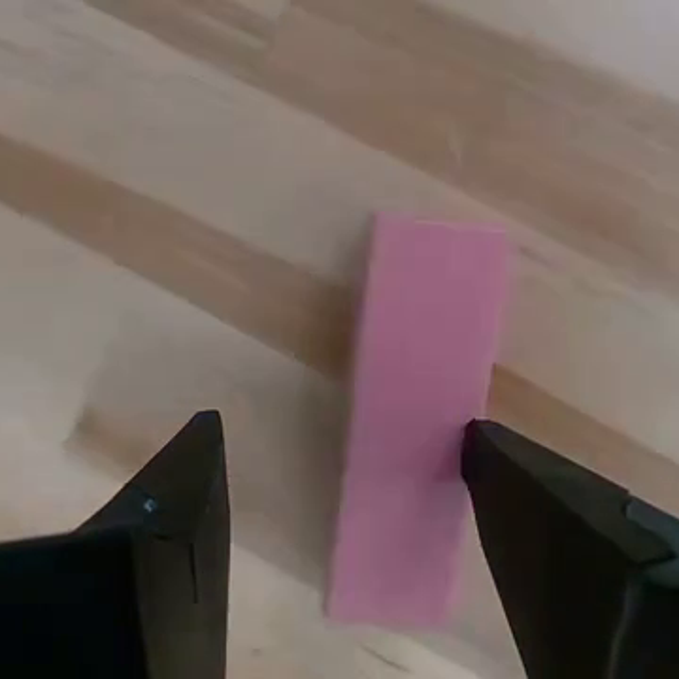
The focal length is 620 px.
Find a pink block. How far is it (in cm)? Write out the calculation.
Location: (440, 263)
Edges: (382, 622), (446, 225)
Apparent span = √((446 - 382)² + (622 - 225)²) = 402 px
True span ≈ 7.5 cm
Distance = focal length × true span / apparent span = 620 × 7.5 / 402 = 11.6 cm
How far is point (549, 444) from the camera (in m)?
0.122
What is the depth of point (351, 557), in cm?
11.6
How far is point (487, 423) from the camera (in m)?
0.103
